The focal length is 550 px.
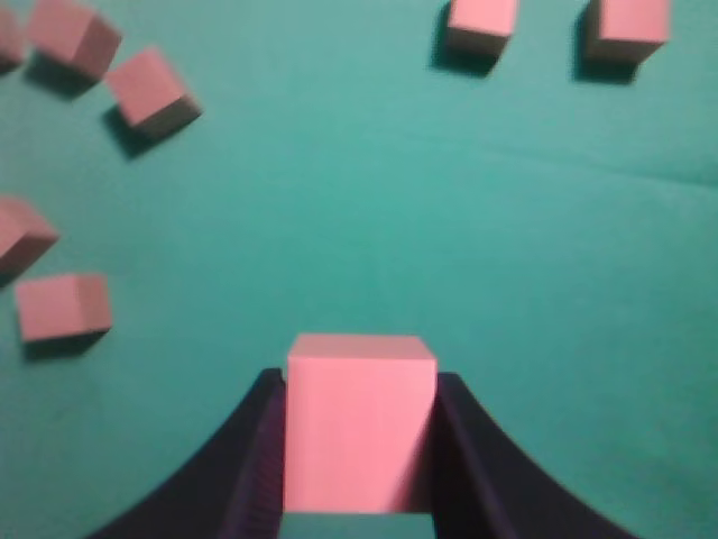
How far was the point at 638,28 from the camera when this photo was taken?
0.866 feet

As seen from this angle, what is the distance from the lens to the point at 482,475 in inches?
3.14

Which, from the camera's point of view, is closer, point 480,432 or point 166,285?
point 480,432

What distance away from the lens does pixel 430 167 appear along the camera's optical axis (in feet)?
0.959

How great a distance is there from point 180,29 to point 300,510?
0.896 feet

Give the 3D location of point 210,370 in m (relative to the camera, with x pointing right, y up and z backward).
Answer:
(-0.081, -0.064, -0.294)

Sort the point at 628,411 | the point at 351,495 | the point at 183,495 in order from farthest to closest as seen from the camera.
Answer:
the point at 628,411 → the point at 351,495 → the point at 183,495

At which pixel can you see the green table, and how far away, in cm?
(471, 225), 29.0 cm

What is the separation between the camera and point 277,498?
0.104m

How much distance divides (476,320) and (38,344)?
0.233 m

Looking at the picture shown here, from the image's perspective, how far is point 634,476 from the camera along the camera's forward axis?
28.3 centimetres

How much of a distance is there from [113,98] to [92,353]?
0.450 ft

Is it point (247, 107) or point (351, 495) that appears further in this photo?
point (247, 107)

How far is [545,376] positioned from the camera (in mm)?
286

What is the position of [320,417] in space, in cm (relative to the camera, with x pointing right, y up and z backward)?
(-0.8, -3.3, -10.8)

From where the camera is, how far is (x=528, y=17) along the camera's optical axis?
29.3 centimetres

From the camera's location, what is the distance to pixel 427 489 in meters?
0.108
